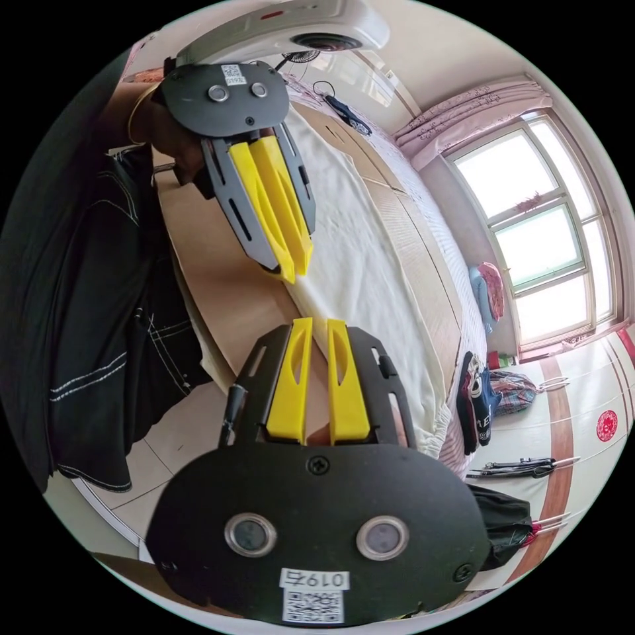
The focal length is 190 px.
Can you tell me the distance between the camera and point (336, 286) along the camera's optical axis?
1.114ft

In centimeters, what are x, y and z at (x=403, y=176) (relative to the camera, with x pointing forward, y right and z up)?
(134.7, 80.2, 139.8)

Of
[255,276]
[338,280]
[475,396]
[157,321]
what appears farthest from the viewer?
[475,396]

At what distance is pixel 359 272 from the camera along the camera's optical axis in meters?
0.390

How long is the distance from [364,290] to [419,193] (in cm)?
201.0

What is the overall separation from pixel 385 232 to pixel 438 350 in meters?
0.477

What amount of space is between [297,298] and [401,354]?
11.53 inches

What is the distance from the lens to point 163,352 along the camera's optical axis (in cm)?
19.6

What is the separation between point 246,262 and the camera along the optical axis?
0.835ft

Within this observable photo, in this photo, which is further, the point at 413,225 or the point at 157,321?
the point at 413,225

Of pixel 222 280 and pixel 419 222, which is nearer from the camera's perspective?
pixel 222 280

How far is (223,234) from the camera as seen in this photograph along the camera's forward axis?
240mm

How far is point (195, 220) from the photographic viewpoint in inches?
8.50

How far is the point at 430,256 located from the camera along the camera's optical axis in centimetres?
87.3

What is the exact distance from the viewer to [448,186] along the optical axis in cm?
210.5

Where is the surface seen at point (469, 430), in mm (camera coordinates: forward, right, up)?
(737, 839, -595)

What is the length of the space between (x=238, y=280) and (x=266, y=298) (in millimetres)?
49

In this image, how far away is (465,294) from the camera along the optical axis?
1550 millimetres

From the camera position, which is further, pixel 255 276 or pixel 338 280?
pixel 338 280

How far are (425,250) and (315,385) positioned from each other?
3.021 feet

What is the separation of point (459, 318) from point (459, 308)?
0.340ft

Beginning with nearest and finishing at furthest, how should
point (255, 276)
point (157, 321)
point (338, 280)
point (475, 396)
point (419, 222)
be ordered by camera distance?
point (157, 321) → point (255, 276) → point (338, 280) → point (475, 396) → point (419, 222)

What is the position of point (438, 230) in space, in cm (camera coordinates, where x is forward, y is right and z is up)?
(152.8, 120.4, 93.8)
